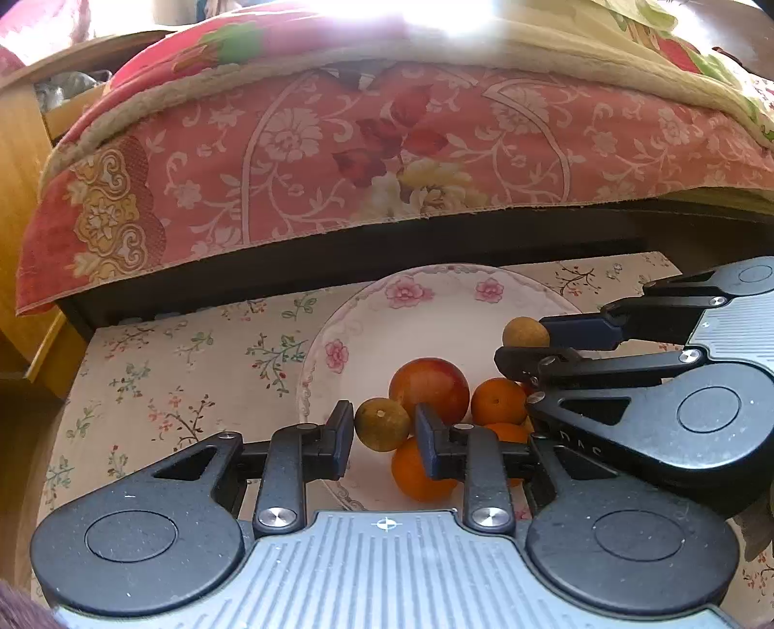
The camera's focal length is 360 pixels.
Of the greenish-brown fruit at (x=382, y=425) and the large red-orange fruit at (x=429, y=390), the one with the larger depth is the large red-orange fruit.
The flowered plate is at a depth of 24 cm.
